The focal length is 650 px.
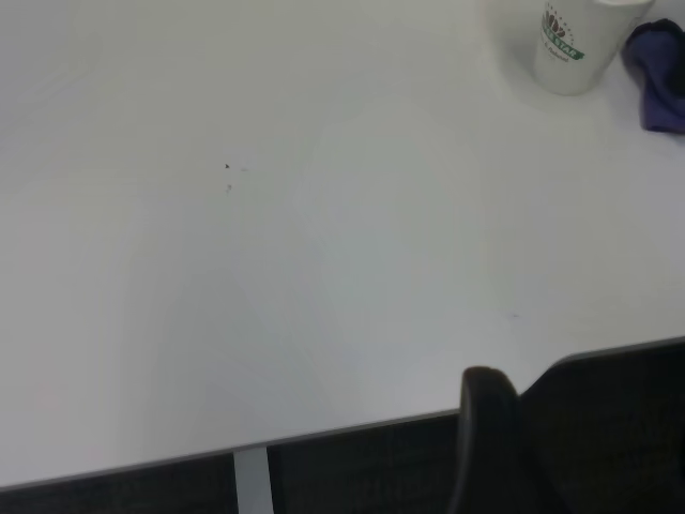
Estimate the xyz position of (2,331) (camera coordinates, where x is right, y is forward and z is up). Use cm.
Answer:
(-26.5, 50.5, -5.1)

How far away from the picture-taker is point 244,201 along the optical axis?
554 mm

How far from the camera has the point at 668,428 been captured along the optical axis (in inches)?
53.69

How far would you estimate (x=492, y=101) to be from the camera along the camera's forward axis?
1.961 ft

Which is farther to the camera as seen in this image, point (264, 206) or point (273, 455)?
point (273, 455)

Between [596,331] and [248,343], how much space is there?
0.27m

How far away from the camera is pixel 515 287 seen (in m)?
0.52

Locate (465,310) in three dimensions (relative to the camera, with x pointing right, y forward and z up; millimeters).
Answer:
(90, 510, -35)

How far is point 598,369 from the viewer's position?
141.6cm

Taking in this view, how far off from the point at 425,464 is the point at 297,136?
0.93m

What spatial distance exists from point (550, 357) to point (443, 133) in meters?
0.22

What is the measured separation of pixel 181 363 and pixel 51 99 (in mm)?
289

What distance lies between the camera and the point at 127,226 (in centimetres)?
54.4

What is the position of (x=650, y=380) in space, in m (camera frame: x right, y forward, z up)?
(0.638, 1.405, -0.246)

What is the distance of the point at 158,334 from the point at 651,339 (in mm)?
374

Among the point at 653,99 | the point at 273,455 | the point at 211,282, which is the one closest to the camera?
the point at 211,282

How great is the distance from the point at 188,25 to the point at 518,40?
0.32m

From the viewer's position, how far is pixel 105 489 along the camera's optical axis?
131.1 centimetres

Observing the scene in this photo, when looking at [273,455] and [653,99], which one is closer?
[653,99]

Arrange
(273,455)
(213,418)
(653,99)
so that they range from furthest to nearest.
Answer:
(273,455)
(653,99)
(213,418)

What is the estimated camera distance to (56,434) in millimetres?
471

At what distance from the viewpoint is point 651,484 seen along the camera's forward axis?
132.1 cm

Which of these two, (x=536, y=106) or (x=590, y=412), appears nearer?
(x=536, y=106)
